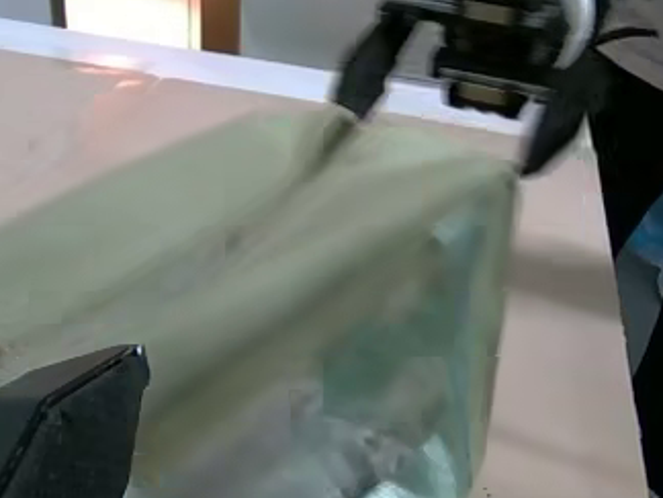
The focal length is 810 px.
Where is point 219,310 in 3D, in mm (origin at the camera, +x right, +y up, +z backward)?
(-24, -14, -177)

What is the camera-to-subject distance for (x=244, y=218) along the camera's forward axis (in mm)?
227

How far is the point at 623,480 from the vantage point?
1.126 feet

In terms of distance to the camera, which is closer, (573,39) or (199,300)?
(199,300)

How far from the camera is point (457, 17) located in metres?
0.35

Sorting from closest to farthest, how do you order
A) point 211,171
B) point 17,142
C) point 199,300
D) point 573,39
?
point 199,300
point 211,171
point 573,39
point 17,142

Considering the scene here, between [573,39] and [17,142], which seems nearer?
[573,39]

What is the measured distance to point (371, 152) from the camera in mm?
264

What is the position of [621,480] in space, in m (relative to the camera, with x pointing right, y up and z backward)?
(0.128, -0.102, -0.343)

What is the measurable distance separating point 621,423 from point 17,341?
0.977 feet

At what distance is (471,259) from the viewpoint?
0.25 meters

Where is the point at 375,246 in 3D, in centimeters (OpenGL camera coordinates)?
(1.2, 0.0, -21.6)

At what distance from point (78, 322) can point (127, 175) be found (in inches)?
2.71

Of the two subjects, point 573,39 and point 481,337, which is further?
point 573,39

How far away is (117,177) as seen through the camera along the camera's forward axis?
23.5cm

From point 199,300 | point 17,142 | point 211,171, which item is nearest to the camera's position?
point 199,300

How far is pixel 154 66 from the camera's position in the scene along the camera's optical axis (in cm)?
75.7

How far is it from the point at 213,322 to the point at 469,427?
4.91 inches

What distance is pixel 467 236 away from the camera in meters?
0.25

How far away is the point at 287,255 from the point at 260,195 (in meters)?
0.04

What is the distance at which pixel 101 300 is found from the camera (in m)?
0.19

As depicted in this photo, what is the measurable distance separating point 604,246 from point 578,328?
116 millimetres
